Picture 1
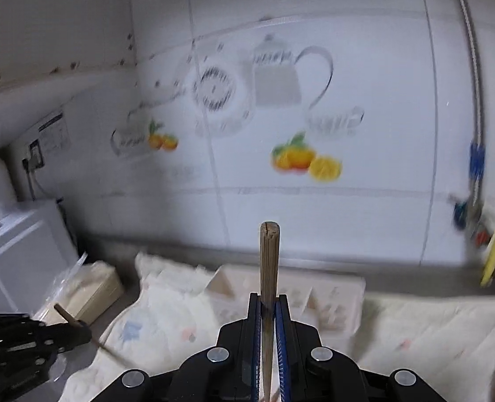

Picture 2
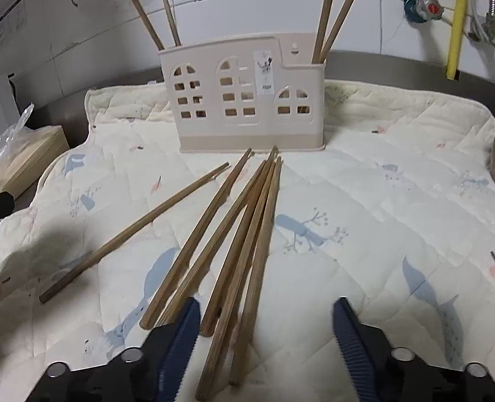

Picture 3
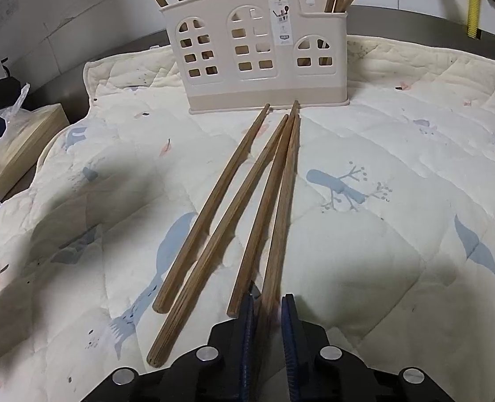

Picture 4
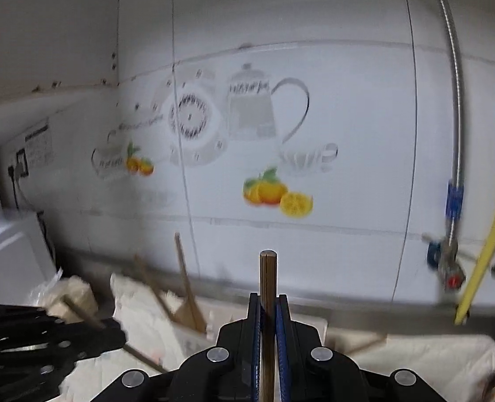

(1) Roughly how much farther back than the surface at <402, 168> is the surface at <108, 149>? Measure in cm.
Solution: 16.7 cm
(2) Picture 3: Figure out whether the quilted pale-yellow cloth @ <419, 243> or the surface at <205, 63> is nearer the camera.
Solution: The quilted pale-yellow cloth @ <419, 243>
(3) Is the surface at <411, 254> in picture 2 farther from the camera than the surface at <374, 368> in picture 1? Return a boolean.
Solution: False
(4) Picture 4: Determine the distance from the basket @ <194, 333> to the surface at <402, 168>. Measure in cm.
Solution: 32.7 cm
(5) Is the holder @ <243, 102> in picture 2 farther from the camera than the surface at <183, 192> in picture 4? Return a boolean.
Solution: False
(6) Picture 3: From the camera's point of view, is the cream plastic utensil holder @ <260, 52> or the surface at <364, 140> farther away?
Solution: The cream plastic utensil holder @ <260, 52>
